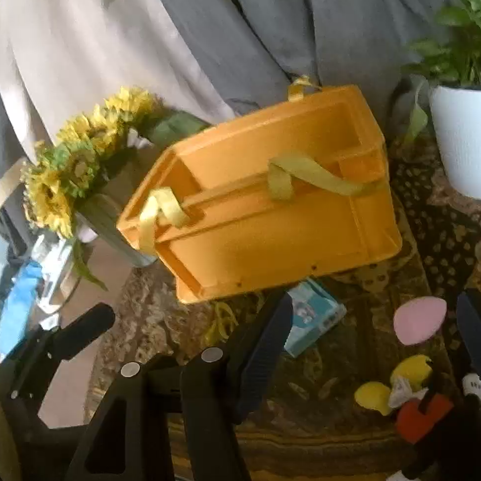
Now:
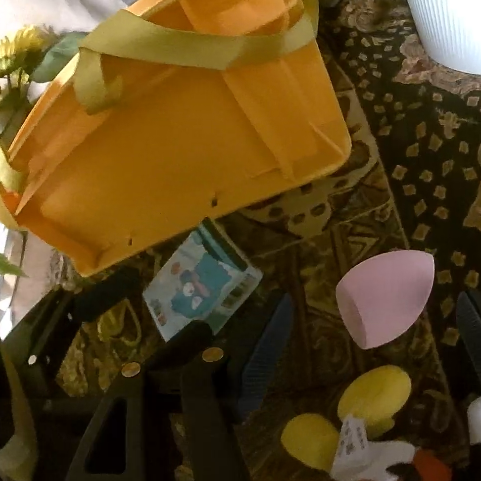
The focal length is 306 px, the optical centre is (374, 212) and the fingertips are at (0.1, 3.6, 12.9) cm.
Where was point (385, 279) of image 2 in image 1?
[417, 311]
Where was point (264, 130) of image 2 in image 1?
[359, 229]
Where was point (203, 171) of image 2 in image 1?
[313, 247]
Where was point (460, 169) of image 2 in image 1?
[464, 259]
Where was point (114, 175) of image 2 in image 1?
[253, 238]
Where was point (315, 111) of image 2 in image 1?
[384, 220]
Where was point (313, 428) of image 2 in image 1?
[375, 388]
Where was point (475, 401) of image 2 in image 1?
[467, 375]
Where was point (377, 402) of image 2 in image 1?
[414, 369]
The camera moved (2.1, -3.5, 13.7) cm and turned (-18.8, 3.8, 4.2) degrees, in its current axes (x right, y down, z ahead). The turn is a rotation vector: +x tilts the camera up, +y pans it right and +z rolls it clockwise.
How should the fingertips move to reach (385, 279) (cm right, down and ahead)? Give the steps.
In image 1: (417, 311)
Lens distortion: small
With the camera's turn undone = (417, 311) rotated by (18.8, -3.8, -4.2) degrees = (398, 205)
Disparity in y = 205 − 279 = -74 px
Pixels from centre = 205 − 212 = -7 px
Depth = (focal length × move down − pixels from centre × move ahead) / disparity = (306 × (-3.5) − (-7) × 13.7) / (-74) = (-1071 − (-95.9)) / (-74) = -975.1 / (-74) = 13.2 cm
Right of the camera = (x − centre x) × depth / focal length = (385 − 374) × 13.2 / 306 = 0.5 cm
Down from the camera = (y − centre y) × depth / focal length = (279 − 212) × 13.2 / 306 = 2.9 cm
Offset = (right, down, depth) − fingertips = (0.5, 2.9, 13.2) − (0.1, 3.6, 12.9) = (0.4, -0.7, 0.3) cm
Between the fingers? yes
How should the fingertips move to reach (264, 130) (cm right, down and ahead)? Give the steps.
In image 1: (359, 229)
Lens distortion: too large to triangulate
Depth by eye ≈ 14.8 cm
Right of the camera ≈ -5.7 cm
Down from the camera ≈ -4.2 cm
Offset = (right, down, depth) − fingertips = (-5.7, -4.2, 14.8) − (0.1, 3.6, 12.9) = (-5.8, -7.8, 1.9) cm
Between the fingers? no
